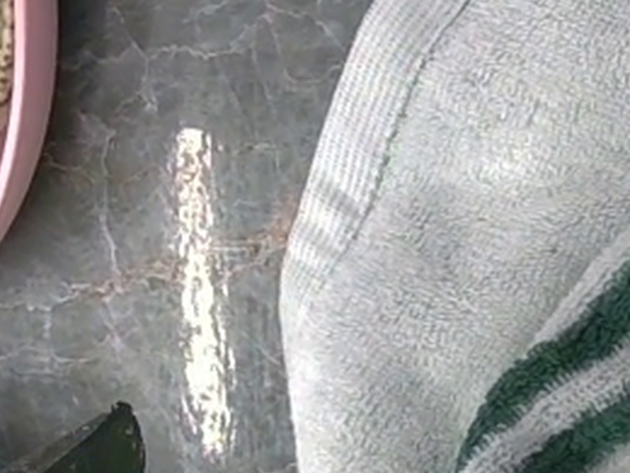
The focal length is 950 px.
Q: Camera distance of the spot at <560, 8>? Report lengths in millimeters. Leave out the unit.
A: 182
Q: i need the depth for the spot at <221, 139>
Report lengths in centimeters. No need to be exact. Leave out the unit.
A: 24
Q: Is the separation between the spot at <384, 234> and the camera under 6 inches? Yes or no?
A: no
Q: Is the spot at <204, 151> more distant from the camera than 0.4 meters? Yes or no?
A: no
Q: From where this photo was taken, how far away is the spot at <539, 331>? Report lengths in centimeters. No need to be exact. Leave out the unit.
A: 18
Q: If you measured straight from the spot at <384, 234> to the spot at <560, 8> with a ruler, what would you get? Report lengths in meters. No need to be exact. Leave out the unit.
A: 0.06
